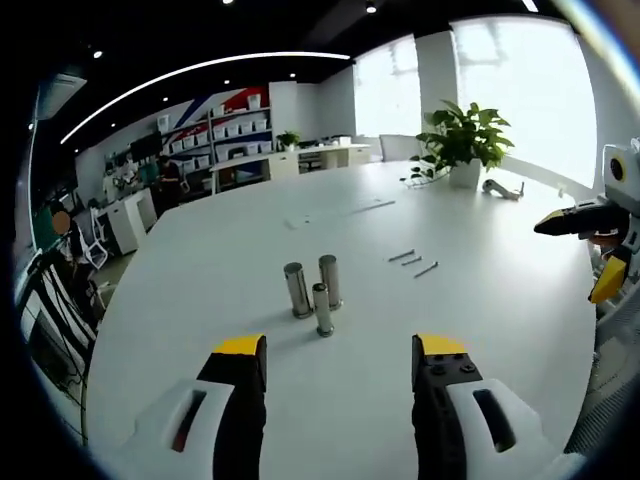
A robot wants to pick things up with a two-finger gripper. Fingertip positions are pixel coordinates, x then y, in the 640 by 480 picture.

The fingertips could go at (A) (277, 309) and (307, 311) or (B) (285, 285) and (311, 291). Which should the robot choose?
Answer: B

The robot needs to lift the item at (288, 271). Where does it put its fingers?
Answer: [[281, 297], [312, 283]]

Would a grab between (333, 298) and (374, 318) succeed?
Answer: No

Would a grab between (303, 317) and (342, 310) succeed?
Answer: Yes

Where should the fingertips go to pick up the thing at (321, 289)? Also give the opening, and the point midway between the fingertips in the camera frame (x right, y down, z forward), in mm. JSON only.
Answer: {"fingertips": [[302, 312], [342, 308]], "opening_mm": 39, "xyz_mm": [-11, 64, 199]}

